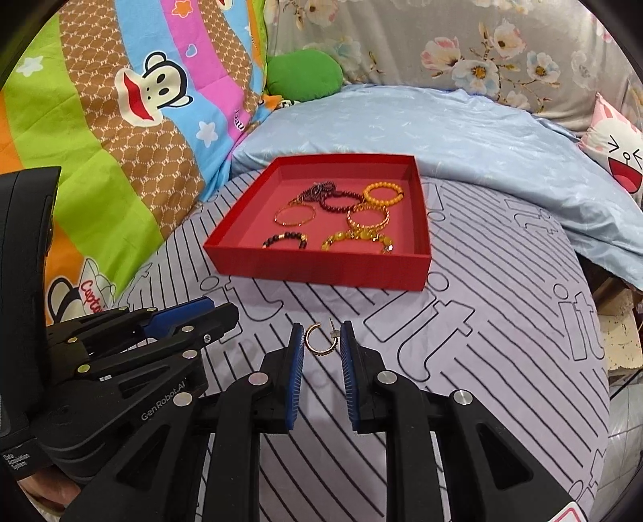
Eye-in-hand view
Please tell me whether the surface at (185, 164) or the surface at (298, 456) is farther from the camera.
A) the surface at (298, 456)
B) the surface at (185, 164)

B

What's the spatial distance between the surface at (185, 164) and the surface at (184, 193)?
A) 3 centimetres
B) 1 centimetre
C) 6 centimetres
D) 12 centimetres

C

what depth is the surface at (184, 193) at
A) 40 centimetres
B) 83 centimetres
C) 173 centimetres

A

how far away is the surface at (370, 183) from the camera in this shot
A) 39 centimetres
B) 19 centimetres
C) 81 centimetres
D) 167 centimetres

A

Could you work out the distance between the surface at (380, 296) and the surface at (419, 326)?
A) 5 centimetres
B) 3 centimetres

A

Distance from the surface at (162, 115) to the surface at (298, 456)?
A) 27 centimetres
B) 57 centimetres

B

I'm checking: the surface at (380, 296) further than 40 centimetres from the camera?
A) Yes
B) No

B

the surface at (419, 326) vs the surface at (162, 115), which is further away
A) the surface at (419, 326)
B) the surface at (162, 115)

B

